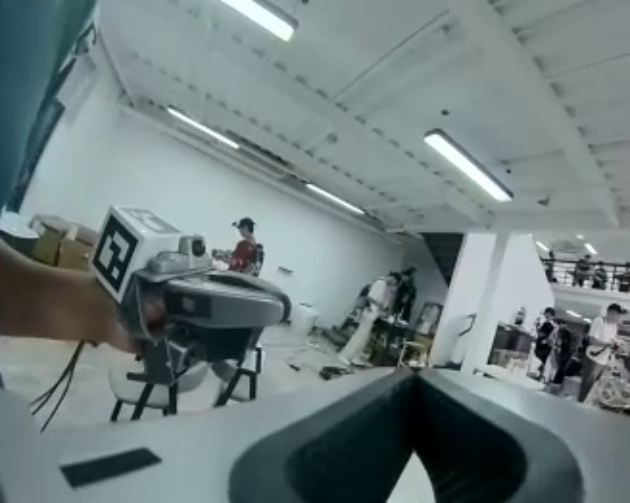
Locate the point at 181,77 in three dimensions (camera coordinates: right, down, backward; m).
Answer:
(-1.900, -2.206, -3.600)

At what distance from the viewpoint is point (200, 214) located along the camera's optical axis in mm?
5066

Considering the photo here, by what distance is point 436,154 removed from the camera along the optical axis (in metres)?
2.832

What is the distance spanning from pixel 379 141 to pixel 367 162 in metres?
0.827

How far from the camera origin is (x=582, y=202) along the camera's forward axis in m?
2.205

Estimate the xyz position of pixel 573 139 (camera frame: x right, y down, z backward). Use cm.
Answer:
(177.0, -81.8, -140.9)

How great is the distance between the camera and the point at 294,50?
7.282 feet

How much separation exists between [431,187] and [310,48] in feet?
7.106

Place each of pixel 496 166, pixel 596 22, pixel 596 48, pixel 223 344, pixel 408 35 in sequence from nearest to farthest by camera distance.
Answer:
1. pixel 223 344
2. pixel 596 22
3. pixel 596 48
4. pixel 408 35
5. pixel 496 166

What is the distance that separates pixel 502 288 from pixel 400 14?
3338mm

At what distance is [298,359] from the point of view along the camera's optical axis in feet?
13.784

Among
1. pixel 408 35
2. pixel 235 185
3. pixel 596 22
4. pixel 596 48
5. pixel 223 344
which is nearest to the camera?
pixel 223 344

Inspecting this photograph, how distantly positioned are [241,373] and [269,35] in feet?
8.156

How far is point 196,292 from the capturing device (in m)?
0.270

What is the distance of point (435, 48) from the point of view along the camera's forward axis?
1517mm

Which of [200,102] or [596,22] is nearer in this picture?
[596,22]

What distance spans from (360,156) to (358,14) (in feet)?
7.448

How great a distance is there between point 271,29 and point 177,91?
295.4 centimetres

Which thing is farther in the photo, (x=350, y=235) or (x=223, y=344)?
(x=350, y=235)

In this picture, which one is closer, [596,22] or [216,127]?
[596,22]

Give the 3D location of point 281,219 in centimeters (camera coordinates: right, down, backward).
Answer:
(-60.5, -55.7, -534.3)

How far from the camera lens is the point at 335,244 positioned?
5.519 m

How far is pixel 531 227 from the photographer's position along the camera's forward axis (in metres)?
2.952
